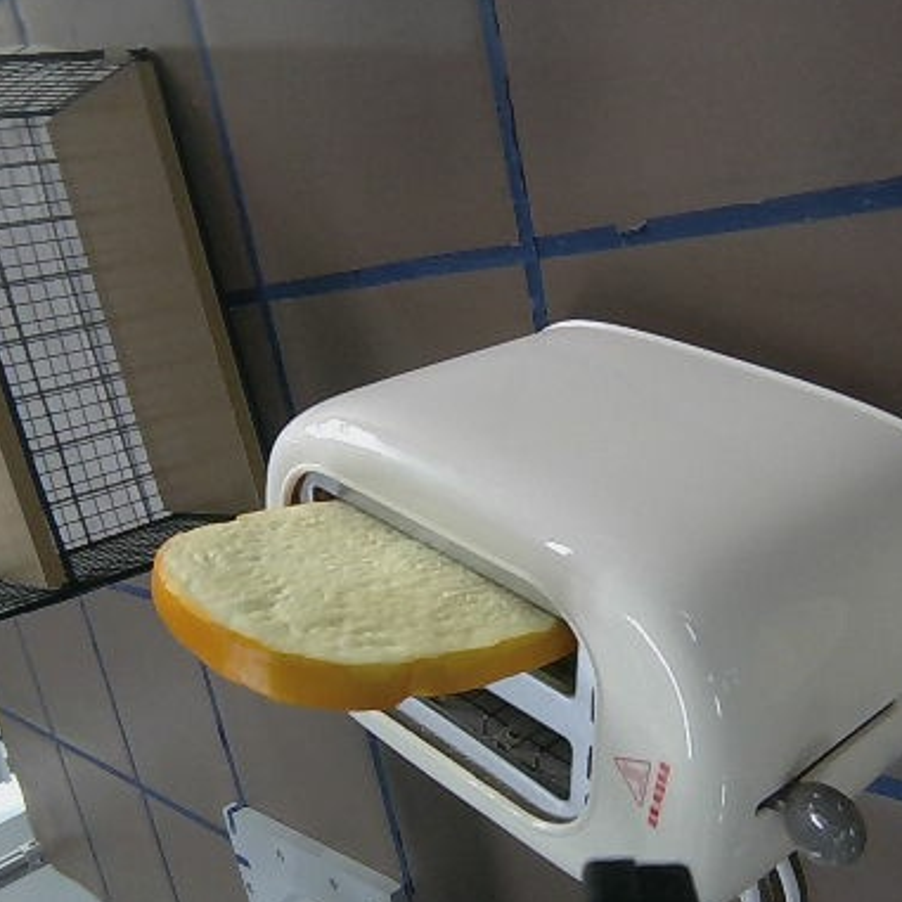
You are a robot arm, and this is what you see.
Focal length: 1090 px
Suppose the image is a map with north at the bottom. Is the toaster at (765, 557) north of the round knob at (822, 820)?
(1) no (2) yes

1

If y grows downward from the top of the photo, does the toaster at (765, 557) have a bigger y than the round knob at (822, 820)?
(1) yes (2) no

2

